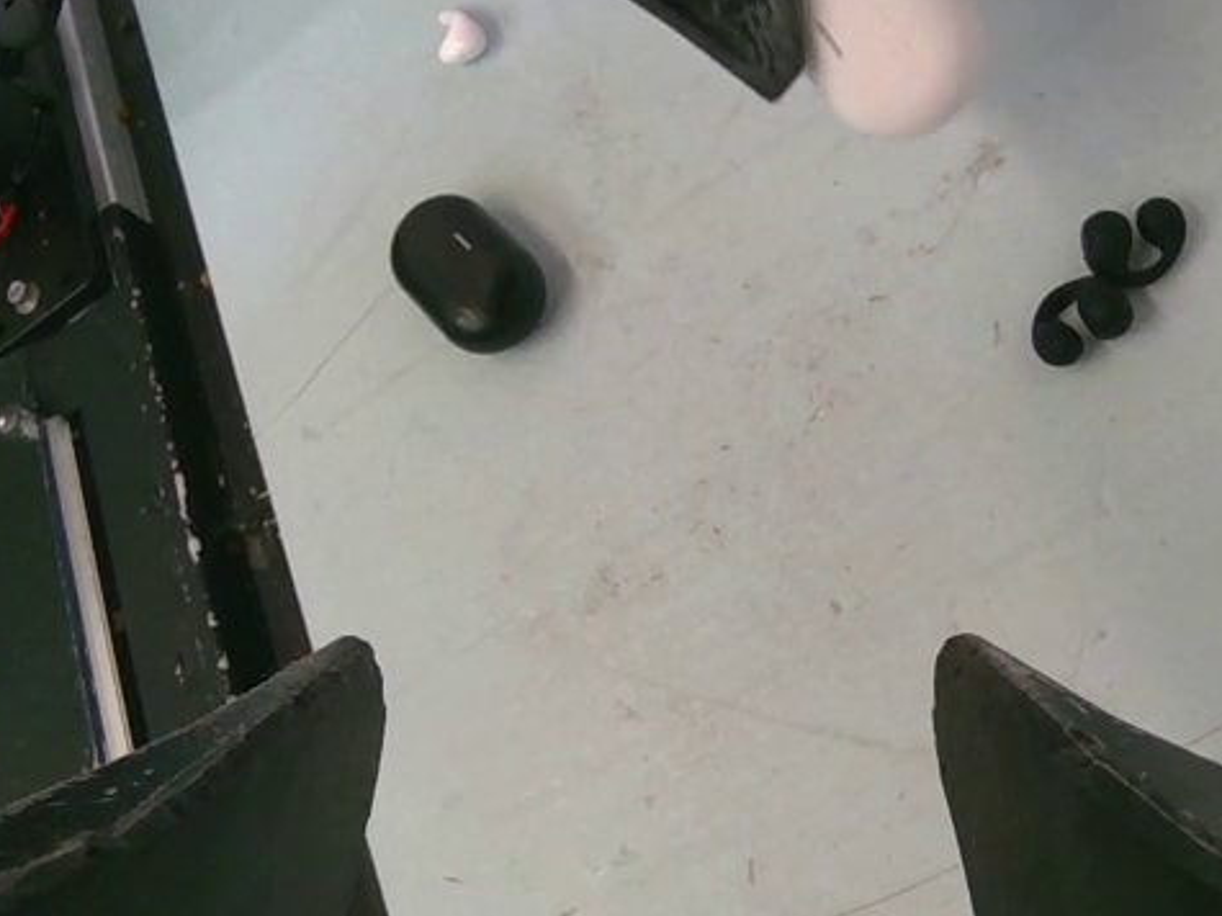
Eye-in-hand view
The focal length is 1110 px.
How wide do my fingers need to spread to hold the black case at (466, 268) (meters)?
0.039 m
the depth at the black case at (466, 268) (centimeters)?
36.5 cm
